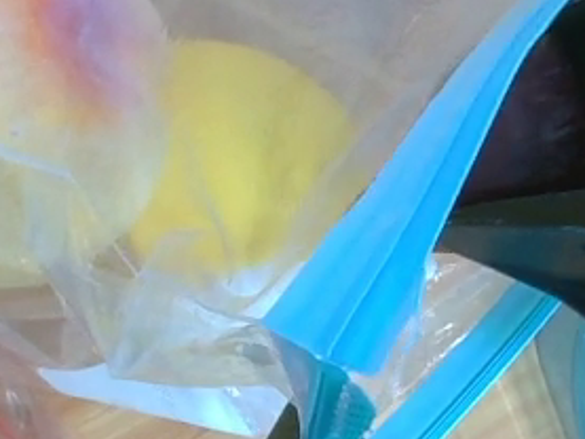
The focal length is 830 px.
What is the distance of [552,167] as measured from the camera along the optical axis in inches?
6.69

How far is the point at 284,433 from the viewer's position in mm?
120

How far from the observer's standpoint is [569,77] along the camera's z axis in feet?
0.58

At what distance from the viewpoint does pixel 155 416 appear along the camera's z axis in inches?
11.01

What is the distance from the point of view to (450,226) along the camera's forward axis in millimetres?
167
